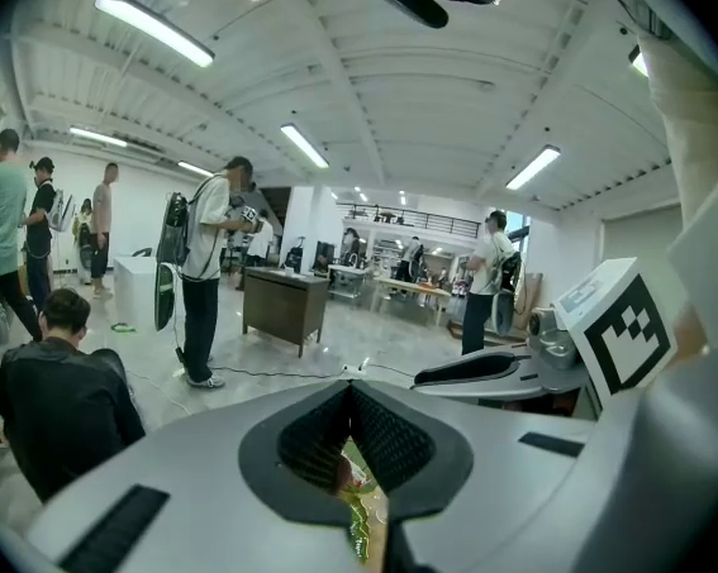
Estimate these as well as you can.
the surface at (x=407, y=181) to the surface at (x=222, y=300) straight line:
4.00 m
the surface at (x=327, y=119) ↔ the surface at (x=228, y=177) distance:
1.88 m
measured depth of the surface at (x=228, y=177):
1.02 m
the surface at (x=407, y=181) or the surface at (x=222, y=300) nearer camera:
The surface at (x=222, y=300)
camera depth of the surface at (x=418, y=178):
3.38 m
distance from camera to the surface at (x=440, y=171):
2.94 m
the surface at (x=327, y=119) camera range:
2.05 m
viewer distance to the surface at (x=248, y=127):
2.17 m
